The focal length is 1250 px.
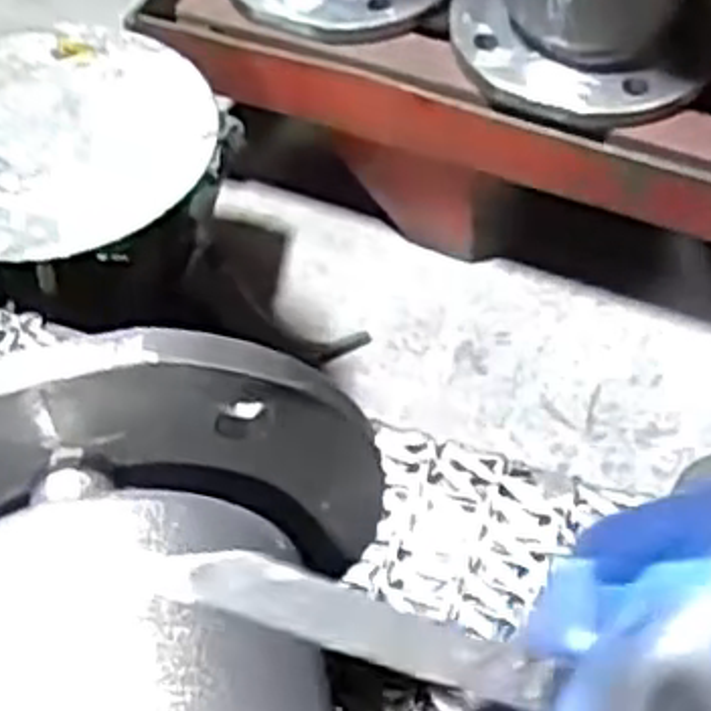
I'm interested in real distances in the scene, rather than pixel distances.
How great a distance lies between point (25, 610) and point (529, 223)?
1.856ft

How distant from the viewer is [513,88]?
2.624 ft

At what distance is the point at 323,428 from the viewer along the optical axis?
1.234ft

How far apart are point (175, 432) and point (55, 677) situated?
3.12 inches

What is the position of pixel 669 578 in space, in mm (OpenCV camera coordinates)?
(52, 37, 206)

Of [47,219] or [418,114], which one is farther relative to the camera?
[418,114]

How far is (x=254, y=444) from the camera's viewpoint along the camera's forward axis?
14.88 inches

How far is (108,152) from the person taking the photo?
606 millimetres

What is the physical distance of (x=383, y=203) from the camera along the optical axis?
2.945 feet

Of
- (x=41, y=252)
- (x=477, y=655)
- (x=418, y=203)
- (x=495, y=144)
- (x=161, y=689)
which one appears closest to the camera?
(x=477, y=655)

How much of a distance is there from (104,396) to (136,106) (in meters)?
0.317

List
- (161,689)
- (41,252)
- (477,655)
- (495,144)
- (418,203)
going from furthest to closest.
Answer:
(418,203)
(495,144)
(41,252)
(161,689)
(477,655)

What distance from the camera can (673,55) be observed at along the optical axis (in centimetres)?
79.7

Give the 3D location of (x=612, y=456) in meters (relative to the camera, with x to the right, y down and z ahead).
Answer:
(0.162, 0.064, 0.780)

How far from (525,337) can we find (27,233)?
37.9 cm

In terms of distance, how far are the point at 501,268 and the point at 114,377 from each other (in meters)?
0.569

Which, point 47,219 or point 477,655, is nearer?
point 477,655

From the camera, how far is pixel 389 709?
47.3cm

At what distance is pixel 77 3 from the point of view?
3.396 feet

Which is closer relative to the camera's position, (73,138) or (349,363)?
(73,138)

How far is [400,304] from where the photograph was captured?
865mm

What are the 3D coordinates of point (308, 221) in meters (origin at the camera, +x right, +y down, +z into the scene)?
(-0.034, -0.097, 0.910)

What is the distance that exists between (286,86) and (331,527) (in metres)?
0.462
